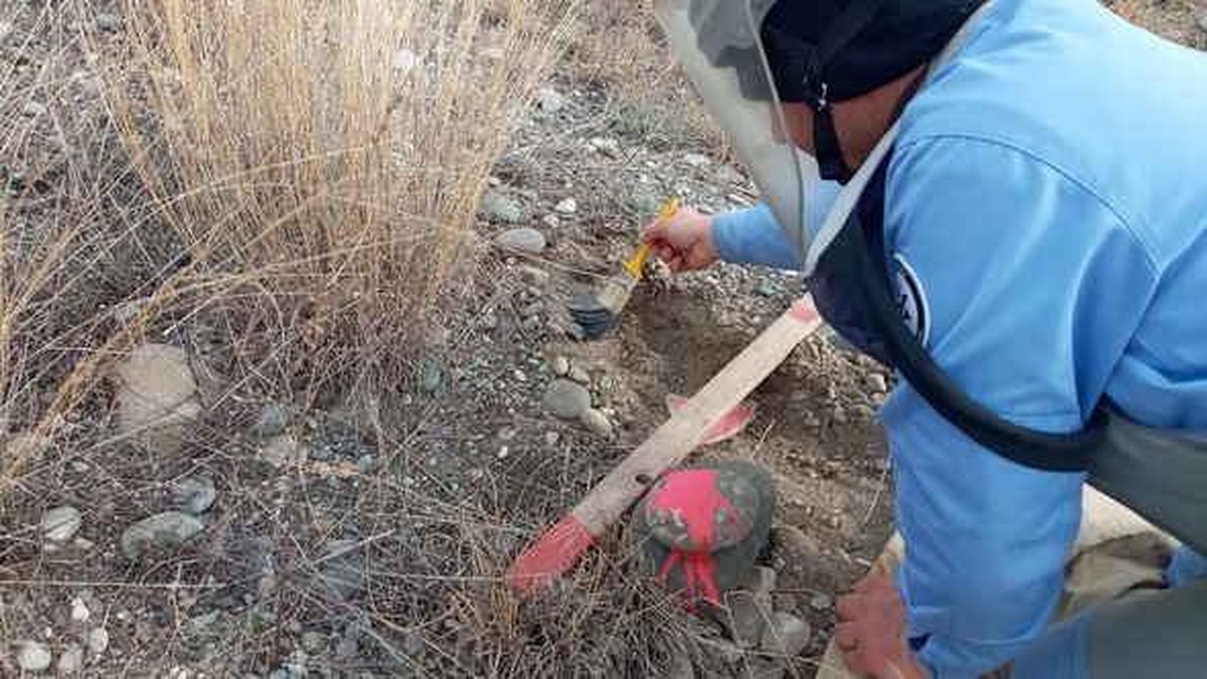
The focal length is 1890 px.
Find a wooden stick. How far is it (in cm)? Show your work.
Location: (663, 450)
Edge pixels: (516, 585), (815, 307)
Size in the image = √((815 − 516)² + (585 − 307)²) = 408 px
Physical size ≈ 52.9 cm
Depth = focal length × physical size ÷ size in the image = 1890 × 52.9 ÷ 408 = 245.1 cm
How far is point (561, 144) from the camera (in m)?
3.043
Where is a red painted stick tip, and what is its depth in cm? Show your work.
Location: (551, 555)
Edge pixels: (512, 585), (586, 526)
Size in the image = √((586 − 512)² + (585 − 526)²) = 95 px
Physical size ≈ 11.4 cm
Depth = focal length × physical size ÷ size in the image = 1890 × 11.4 ÷ 95 = 226.8 cm
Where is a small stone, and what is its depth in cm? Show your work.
Location: (158, 534)
Edge pixels: (121, 547), (201, 522)
Size in the image = √((201 − 121)² + (547 − 522)²) = 84 px
Physical size ≈ 10.0 cm
Depth = focal length × physical size ÷ size in the image = 1890 × 10.0 ÷ 84 = 225.0 cm
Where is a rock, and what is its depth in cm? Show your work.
Location: (721, 520)
Edge pixels: (649, 524), (757, 508)
Size in the image = √((757 − 649)² + (524 − 508)²) = 109 px
Physical size ≈ 13.2 cm
Depth = focal length × physical size ÷ size in the image = 1890 × 13.2 ÷ 109 = 228.9 cm
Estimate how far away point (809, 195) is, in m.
1.897
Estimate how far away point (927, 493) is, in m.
1.863
